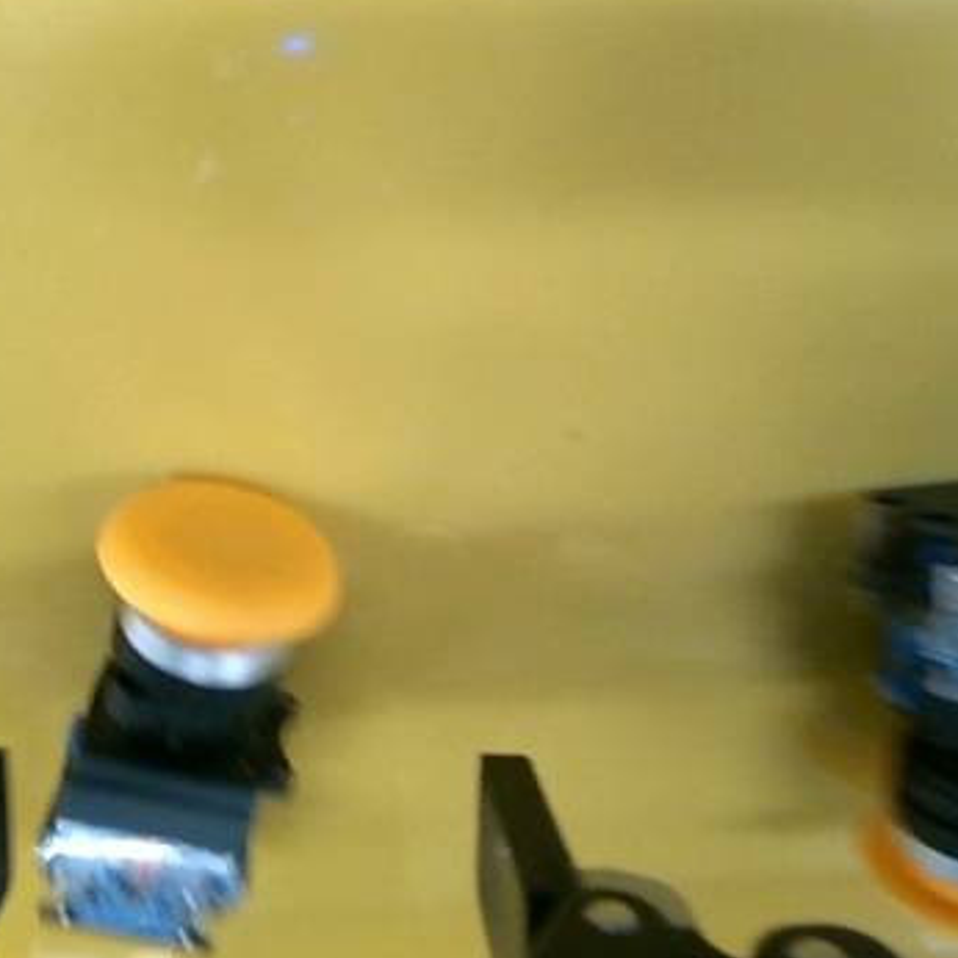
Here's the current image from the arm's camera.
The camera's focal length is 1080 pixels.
[INFO] the yellow button at (225, 568) est. width: 0.039 meters.
[INFO] true distance the yellow tray at (566, 161) to the yellow button at (225, 568): 0.085 meters.
